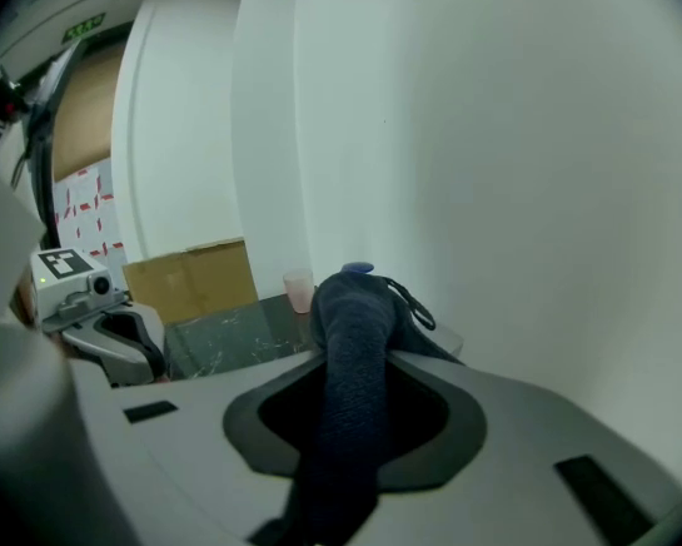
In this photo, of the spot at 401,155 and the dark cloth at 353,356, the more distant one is the spot at 401,155.
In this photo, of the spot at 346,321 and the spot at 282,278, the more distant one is the spot at 282,278.
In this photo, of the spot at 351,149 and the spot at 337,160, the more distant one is the spot at 337,160.
